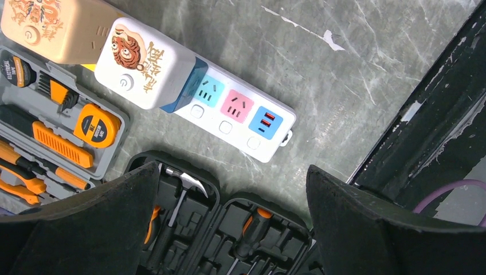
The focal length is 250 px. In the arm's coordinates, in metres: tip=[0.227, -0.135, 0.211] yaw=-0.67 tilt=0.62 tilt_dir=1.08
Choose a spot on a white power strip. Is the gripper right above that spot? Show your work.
White power strip: pixel (243, 123)
Going straight down, the gripper lands at: (255, 115)
Gap right in the picture ≈ -0.016 m
Gap up in the picture ≈ -0.011 m
Picture right, in the arm's axes = (cos(yaw), sin(yaw)) = (cos(-0.67), sin(-0.67)) = (0.784, -0.621)
Picture up, in the arm's axes = (-sin(yaw), cos(yaw)) = (0.621, 0.784)
Move = gap right * picture right + gap up * picture up = -0.016 * (0.784, -0.621) + (-0.011) * (0.621, 0.784) = (-0.019, 0.001) m
New position = tip + move = (0.227, -0.135) + (-0.019, 0.001) = (0.208, -0.134) m
Length of the move = sqrt((-0.019)^2 + 0.001^2) = 0.019 m
Lined up (within 0.02 m)? 0.019 < 0.02, so yes
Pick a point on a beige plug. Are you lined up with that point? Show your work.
Beige plug: pixel (54, 26)
Going straight down, the gripper lands at: (255, 115)
Gap right in the picture ≈ -0.149 m
Gap up in the picture ≈ 0.088 m
Picture right, in the arm's axes = (cos(yaw), sin(yaw)) = (cos(-0.67), sin(-0.67)) = (0.784, -0.621)
Picture up, in the arm's axes = (-sin(yaw), cos(yaw)) = (0.621, 0.784)
Move = gap right * picture right + gap up * picture up = -0.149 * (0.784, -0.621) + 0.088 * (0.621, 0.784) = (-0.062, 0.162) m
New position = tip + move = (0.227, -0.135) + (-0.062, 0.162) = (0.165, 0.027) m
Length of the move = sqrt((-0.062)^2 + 0.162^2) = 0.173 m
Lined up (within 0.02 m)? 0.173 >= 0.02, so no
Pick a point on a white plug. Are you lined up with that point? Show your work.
White plug: pixel (146, 63)
Going straight down, the gripper lands at: (255, 115)
Gap right in the picture ≈ -0.076 m
Gap up in the picture ≈ 0.061 m
Picture right, in the arm's axes = (cos(yaw), sin(yaw)) = (cos(-0.67), sin(-0.67)) = (0.784, -0.621)
Picture up, in the arm's axes = (-sin(yaw), cos(yaw)) = (0.621, 0.784)
Move = gap right * picture right + gap up * picture up = -0.076 * (0.784, -0.621) + 0.061 * (0.621, 0.784) = (-0.022, 0.095) m
New position = tip + move = (0.227, -0.135) + (-0.022, 0.095) = (0.205, -0.040) m
Length of the move = sqrt((-0.022)^2 + 0.095^2) = 0.098 m
Lined up (within 0.02 m)? 0.098 >= 0.02, so no
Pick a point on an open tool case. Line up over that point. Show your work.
Open tool case: pixel (63, 134)
Going straight down, the gripper lands at: (255, 115)
Gap right in the picture ≈ -0.292 m
Gap up in the picture ≈ -0.042 m
Picture right, in the arm's axes = (cos(yaw), sin(yaw)) = (cos(-0.67), sin(-0.67)) = (0.784, -0.621)
Picture up, in the arm's axes = (-sin(yaw), cos(yaw)) = (0.621, 0.784)
Move = gap right * picture right + gap up * picture up = -0.292 * (0.784, -0.621) + (-0.042) * (0.621, 0.784) = (-0.255, 0.148) m
New position = tip + move = (0.227, -0.135) + (-0.255, 0.148) = (-0.028, 0.013) m
Length of the move = sqrt((-0.255)^2 + 0.148^2) = 0.295 m
Lined up before the move (within 0.02 m)? 0.295 >= 0.02, so no
